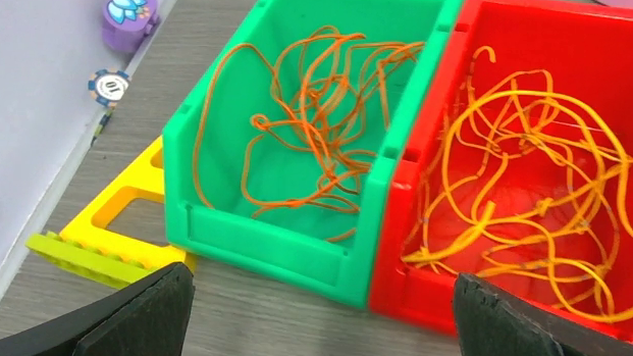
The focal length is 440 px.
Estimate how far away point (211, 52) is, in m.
0.377
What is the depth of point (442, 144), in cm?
23.2
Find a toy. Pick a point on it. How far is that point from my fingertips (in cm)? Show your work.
Where the fingertips would meet: pixel (321, 285), depth ≈ 14.9 cm
Toy: pixel (132, 19), depth ≈ 41.2 cm
Ahead = object depth − fingertip depth = 41.2 − 14.9 = 26.3 cm
Right of the fingertips ≈ -18.5 cm
Down from the fingertips ≈ -21.7 cm
Total distance = √(ahead² + right² + down²) = √(26.3² + (-18.5)² + (-21.7)²) = 38.8 cm
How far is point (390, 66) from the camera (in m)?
0.277
